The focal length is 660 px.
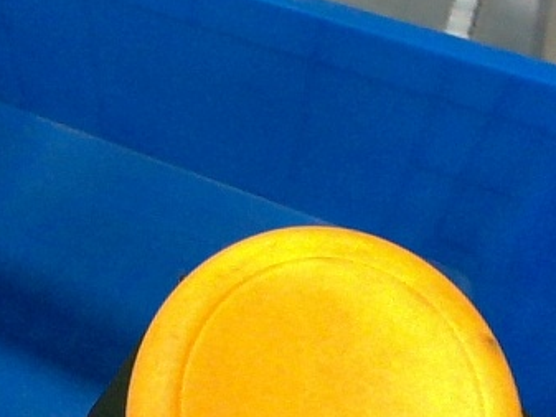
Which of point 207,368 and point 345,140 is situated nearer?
point 207,368

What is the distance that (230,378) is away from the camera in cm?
6.8

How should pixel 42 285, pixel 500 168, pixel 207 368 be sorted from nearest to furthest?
pixel 207 368
pixel 500 168
pixel 42 285

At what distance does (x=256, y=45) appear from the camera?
338 mm

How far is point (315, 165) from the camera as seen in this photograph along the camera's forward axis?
389 mm

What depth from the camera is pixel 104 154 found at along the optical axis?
44.3 centimetres

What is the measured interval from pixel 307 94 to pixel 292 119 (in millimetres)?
21

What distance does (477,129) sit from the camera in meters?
0.331

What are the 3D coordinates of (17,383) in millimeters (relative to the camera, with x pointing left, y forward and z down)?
(142, 354, 95)

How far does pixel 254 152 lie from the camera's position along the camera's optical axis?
0.401 m

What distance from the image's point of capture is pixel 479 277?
38.7 cm

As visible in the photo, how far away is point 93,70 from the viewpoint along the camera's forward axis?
398 mm

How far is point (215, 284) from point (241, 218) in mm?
351

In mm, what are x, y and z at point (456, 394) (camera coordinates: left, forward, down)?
(-18, 71, 19)

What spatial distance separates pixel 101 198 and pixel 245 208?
0.308 feet

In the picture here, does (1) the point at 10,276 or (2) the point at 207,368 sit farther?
(1) the point at 10,276

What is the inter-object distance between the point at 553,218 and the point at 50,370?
0.268 metres

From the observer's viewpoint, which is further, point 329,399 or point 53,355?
point 53,355

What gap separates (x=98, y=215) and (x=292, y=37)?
7.00 inches

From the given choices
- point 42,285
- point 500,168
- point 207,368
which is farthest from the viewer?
point 42,285

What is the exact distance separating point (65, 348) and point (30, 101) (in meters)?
0.181

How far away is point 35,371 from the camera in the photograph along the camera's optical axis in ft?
1.176

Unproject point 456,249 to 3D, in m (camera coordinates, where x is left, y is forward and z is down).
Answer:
(-0.103, 0.397, 0.024)
